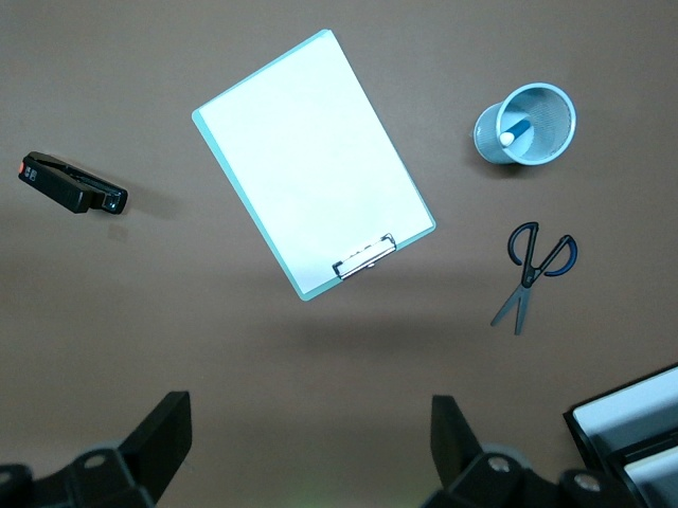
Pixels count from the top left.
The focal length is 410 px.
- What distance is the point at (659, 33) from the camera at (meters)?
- 0.529 m
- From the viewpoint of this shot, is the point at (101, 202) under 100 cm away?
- Yes
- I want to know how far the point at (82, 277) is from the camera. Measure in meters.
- 0.608 m
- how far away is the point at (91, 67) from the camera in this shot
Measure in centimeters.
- 56.2 cm
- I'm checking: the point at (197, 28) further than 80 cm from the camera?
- No
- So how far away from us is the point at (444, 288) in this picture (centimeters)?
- 59.0 cm
